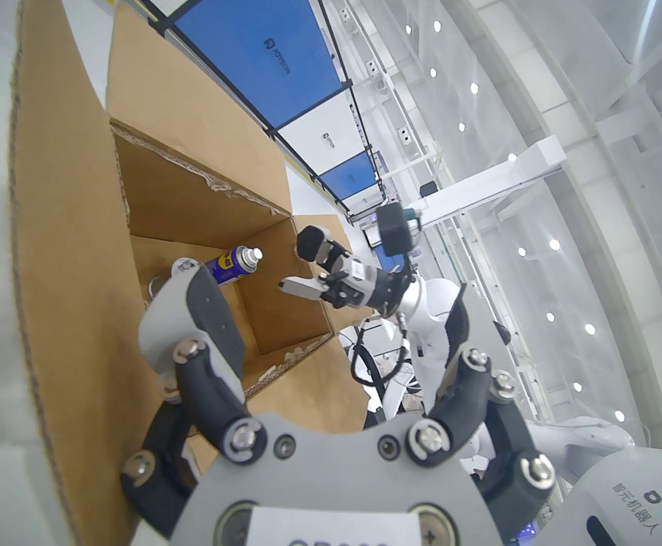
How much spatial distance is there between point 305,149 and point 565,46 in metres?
4.529

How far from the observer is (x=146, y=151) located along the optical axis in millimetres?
209

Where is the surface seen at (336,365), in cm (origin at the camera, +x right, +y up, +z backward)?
(-0.1, -13.9, -37.1)

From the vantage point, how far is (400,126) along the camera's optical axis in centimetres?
582.4

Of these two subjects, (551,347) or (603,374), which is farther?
(551,347)

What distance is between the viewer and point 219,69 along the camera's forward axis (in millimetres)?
2040

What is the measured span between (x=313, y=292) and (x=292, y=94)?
2925mm

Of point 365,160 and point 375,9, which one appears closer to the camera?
point 365,160

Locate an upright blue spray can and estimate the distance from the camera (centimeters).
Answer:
(236,263), 35.8 centimeters

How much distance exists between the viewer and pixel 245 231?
43.5 centimetres

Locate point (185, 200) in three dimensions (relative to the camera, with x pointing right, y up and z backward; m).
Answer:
(-0.184, 0.087, -0.291)

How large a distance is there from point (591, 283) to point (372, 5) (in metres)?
7.450

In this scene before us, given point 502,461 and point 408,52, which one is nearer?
point 502,461

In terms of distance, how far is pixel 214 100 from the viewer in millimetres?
290

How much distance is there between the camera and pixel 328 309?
1.436 ft

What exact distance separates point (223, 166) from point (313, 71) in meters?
2.749

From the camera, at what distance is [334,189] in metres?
4.630

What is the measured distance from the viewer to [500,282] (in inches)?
232.14
